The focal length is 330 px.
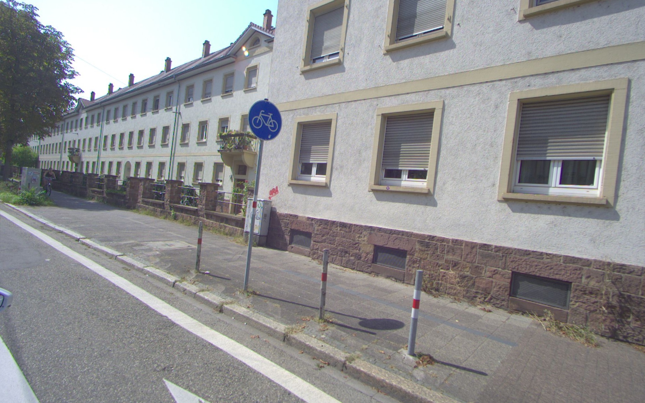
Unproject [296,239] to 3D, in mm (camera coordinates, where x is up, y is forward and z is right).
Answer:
(-754, 9012, -744)

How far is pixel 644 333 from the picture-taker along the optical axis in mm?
4411

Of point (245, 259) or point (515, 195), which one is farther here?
point (245, 259)

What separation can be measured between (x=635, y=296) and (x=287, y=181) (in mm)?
7370

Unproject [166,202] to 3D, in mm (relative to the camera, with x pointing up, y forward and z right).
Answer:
(343, 14093, -6683)

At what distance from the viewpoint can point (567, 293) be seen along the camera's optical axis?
5050mm

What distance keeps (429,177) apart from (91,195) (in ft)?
72.2

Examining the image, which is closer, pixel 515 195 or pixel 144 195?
pixel 515 195

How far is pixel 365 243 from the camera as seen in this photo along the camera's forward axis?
24.2ft

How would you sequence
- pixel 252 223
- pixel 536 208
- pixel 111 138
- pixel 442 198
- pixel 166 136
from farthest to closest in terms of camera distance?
pixel 111 138 → pixel 166 136 → pixel 252 223 → pixel 442 198 → pixel 536 208

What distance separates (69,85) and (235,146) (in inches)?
390

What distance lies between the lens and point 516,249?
5503 millimetres

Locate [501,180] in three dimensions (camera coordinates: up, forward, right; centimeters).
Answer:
(50, 572, 306)

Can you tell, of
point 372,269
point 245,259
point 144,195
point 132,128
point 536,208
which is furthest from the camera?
point 132,128

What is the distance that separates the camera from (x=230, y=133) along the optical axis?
19.9 meters

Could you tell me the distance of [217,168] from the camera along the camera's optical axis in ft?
75.6

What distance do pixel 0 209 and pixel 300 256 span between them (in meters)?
11.8

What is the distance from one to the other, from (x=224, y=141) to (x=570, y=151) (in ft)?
62.4

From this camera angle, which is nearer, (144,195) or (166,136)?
(144,195)

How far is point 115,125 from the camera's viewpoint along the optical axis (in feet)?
122

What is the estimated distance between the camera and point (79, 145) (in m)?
47.3

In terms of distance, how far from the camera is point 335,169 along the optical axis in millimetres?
8174

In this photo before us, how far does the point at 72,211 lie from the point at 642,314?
17.0 metres
